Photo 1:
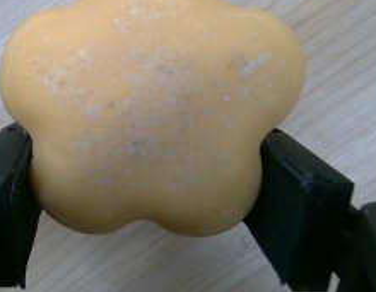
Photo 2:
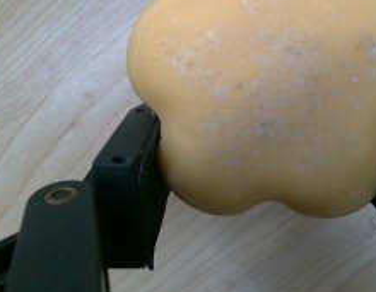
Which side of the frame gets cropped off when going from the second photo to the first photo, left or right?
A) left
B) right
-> A)
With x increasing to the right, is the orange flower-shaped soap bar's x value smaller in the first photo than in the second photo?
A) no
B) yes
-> B)
